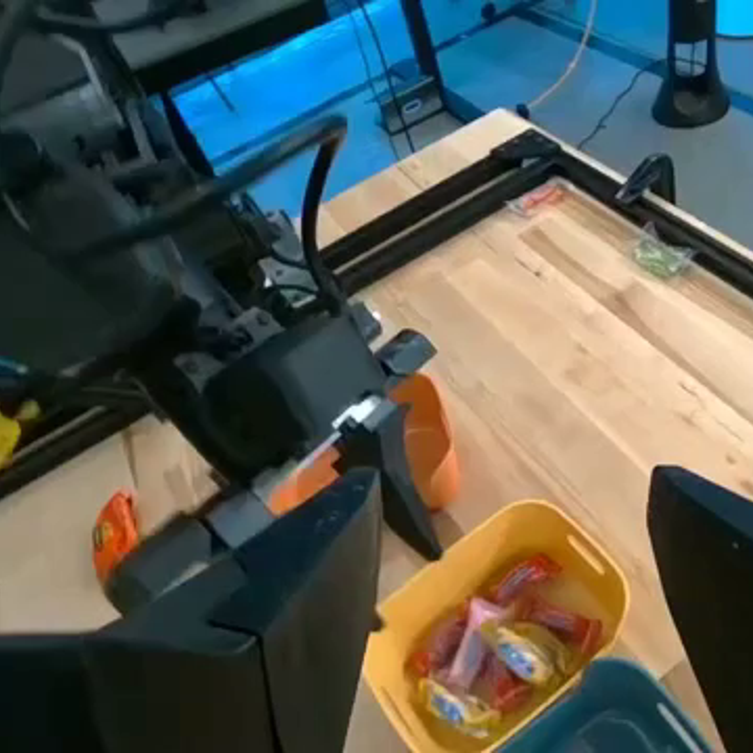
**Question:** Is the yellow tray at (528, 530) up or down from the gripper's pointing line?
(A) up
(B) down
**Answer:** B

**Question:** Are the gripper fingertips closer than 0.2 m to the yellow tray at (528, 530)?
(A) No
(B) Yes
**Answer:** A

